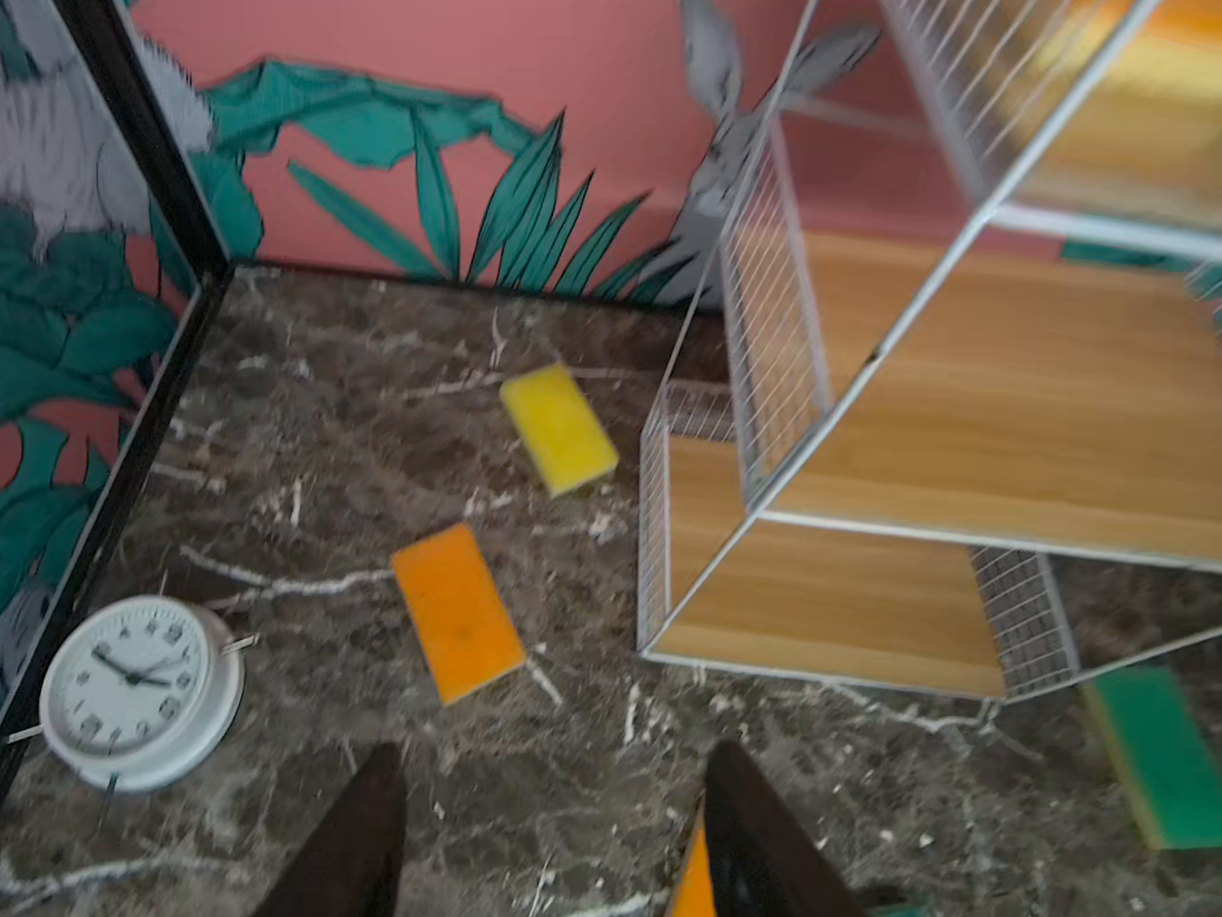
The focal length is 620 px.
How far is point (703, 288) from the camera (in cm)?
70.5
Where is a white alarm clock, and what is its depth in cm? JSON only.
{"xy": [141, 687], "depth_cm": 41.3}
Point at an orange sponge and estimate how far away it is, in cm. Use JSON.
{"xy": [472, 644], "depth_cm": 46.7}
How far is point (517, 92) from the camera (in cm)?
53.8
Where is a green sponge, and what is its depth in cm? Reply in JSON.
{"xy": [1182, 798], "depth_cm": 46.2}
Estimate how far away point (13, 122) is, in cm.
43.9
